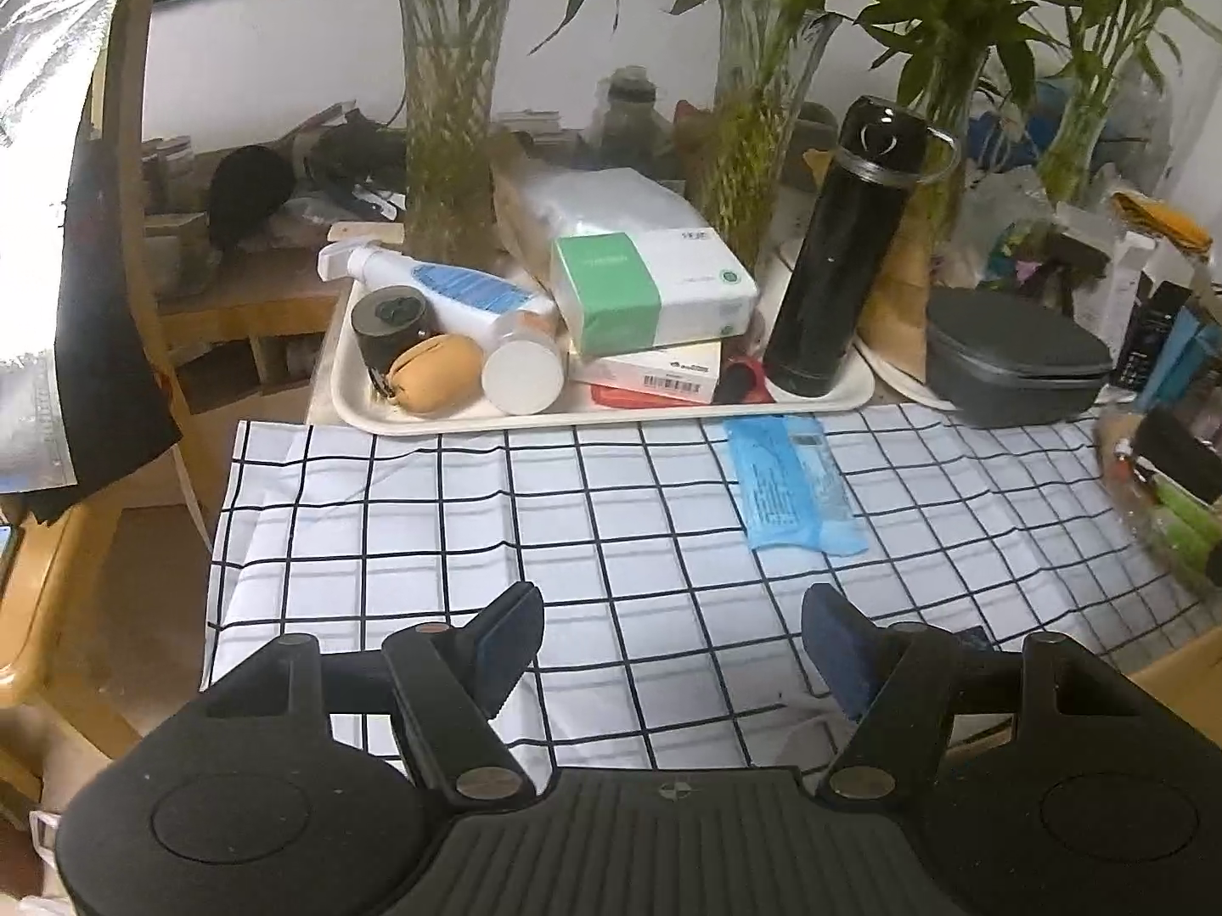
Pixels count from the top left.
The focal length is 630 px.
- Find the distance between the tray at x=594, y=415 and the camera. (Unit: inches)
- 16.7 inches
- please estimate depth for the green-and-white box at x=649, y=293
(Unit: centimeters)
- 42.1 centimeters
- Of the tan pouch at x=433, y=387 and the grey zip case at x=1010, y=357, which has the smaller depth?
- the tan pouch
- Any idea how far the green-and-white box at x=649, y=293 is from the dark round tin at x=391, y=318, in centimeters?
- 18.5 centimeters
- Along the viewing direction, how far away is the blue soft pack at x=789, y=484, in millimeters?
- 415 millimeters
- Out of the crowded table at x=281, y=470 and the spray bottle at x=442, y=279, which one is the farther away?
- the spray bottle
